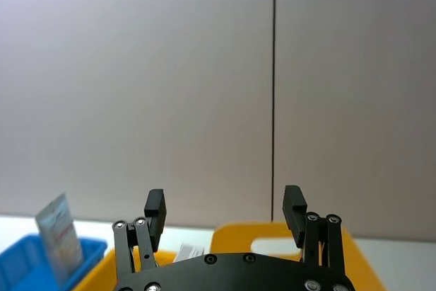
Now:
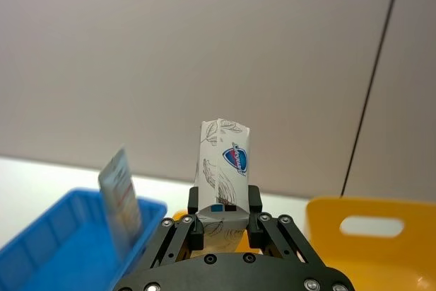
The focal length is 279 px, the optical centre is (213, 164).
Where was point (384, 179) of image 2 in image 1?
hidden
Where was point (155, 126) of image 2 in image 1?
[105, 175]
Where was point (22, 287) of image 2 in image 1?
out of view
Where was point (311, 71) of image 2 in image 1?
[222, 122]
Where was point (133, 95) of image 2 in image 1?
[83, 150]
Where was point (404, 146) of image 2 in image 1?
[310, 177]
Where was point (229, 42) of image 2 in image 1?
[155, 105]
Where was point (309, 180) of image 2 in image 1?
[240, 212]
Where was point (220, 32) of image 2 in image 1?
[148, 98]
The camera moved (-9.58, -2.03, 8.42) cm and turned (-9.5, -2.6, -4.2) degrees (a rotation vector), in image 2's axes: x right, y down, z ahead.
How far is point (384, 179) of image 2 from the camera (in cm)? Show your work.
In image 1: hidden, so can't triangulate
Depth by eye ≈ 48.7 cm
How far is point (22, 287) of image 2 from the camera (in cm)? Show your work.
In image 1: out of view, so can't triangulate
Depth by eye ≈ 36.2 cm
